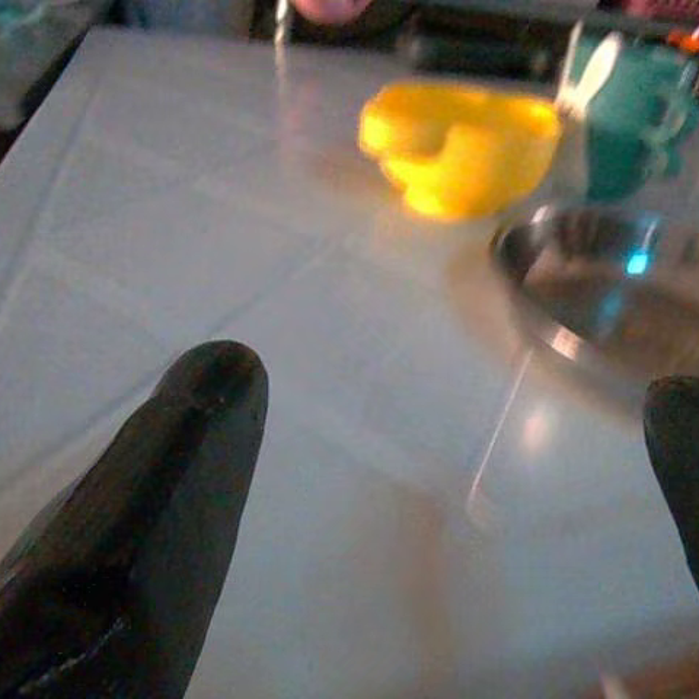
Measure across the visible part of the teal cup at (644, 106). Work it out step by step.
Physical size ≈ 7.9 cm
Edges: (644, 45), (644, 181)
Apparent size = 181 − 45 = 136 px
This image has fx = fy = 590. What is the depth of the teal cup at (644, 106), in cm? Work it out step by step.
Distance from the camera = focal length × physical size / apparent size = 590 × 7.9 / 136 = 34.3 cm
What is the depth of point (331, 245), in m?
0.292
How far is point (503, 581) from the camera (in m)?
0.151
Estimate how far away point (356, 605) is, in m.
0.140
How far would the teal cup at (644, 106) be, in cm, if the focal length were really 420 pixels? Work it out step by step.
Distance from the camera = focal length × physical size / apparent size = 420 × 7.9 / 136 = 24.4 cm
